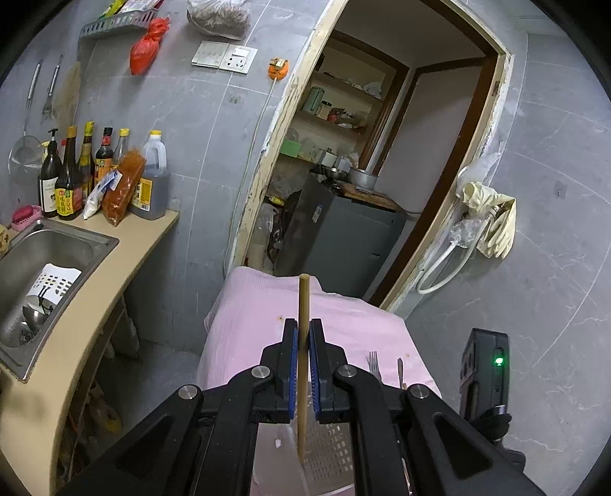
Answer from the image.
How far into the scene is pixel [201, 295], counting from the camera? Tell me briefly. About 85.5 centimeters.
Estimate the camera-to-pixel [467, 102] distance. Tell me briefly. About 79.9 centimeters.
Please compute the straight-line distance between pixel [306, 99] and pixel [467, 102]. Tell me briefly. Approximately 122.1 centimeters.
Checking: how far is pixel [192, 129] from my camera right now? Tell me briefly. The depth is 53.0 centimeters.
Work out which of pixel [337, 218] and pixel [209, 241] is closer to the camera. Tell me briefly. Pixel [209, 241], it seems.
